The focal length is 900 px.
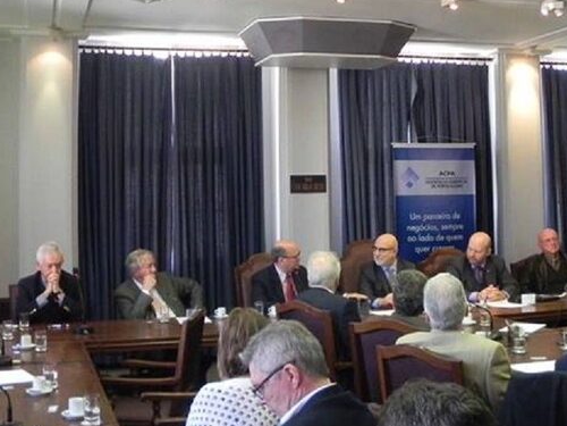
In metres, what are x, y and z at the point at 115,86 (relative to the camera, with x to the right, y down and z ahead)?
(-1.49, -1.13, 8.21)

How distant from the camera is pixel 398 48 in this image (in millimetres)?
7583

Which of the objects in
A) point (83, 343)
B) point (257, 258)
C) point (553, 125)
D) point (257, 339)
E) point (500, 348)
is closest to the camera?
point (257, 339)

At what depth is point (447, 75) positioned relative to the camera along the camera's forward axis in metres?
8.97

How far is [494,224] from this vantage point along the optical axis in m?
8.97

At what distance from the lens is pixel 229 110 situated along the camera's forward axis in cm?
842

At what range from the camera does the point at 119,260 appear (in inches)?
323

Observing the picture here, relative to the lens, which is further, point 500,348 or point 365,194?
point 365,194

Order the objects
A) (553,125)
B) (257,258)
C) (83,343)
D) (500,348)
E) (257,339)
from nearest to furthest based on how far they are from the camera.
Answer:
(257,339), (500,348), (83,343), (257,258), (553,125)

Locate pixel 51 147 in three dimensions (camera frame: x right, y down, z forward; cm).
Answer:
(-192, -55, 770)

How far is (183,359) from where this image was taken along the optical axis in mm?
4811

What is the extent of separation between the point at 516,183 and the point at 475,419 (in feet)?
24.6

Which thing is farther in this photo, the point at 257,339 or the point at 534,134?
the point at 534,134

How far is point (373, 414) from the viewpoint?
2556 mm

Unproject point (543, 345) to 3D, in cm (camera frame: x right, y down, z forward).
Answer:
(136, 70, 461)

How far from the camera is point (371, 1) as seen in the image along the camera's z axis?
6.68m

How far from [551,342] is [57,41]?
4.94 metres

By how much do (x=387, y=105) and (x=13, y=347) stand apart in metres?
4.73

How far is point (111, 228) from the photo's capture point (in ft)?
26.8

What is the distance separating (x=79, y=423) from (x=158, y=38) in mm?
5428

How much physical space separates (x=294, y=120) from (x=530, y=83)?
2.51m

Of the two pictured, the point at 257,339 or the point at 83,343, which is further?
the point at 83,343

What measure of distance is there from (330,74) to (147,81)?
5.45ft
